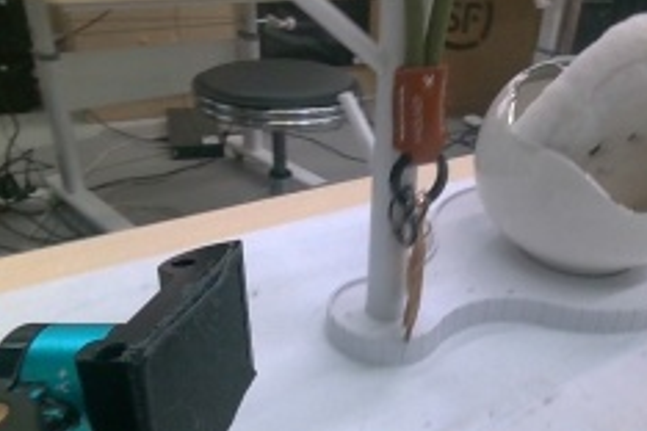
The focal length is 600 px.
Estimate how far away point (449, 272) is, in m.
0.341
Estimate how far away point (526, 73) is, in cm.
34.3
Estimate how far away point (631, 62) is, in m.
0.271
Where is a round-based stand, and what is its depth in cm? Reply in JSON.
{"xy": [490, 285], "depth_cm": 33.2}
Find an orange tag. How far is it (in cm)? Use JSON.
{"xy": [421, 81], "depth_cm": 22.3}
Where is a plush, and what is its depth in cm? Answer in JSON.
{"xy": [640, 111], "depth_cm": 30.0}
